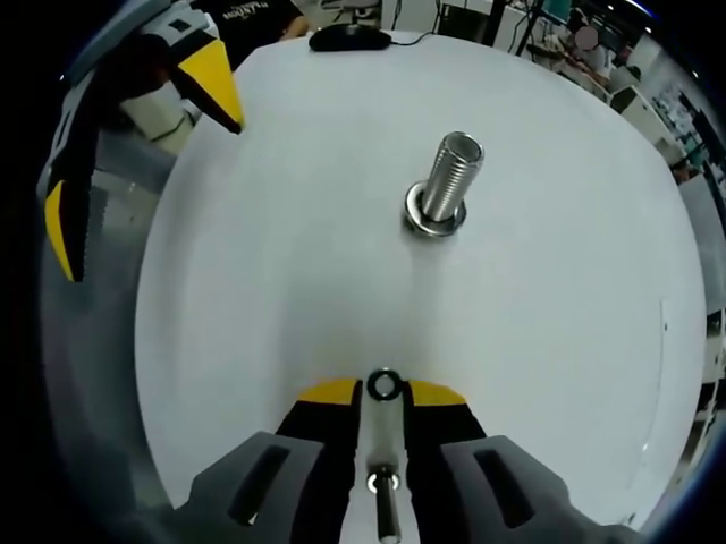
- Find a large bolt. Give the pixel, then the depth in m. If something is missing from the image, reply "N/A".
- x=449, y=170, 0.088 m
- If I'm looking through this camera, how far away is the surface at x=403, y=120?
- 0.166 m
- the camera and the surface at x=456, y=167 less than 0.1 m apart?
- Yep
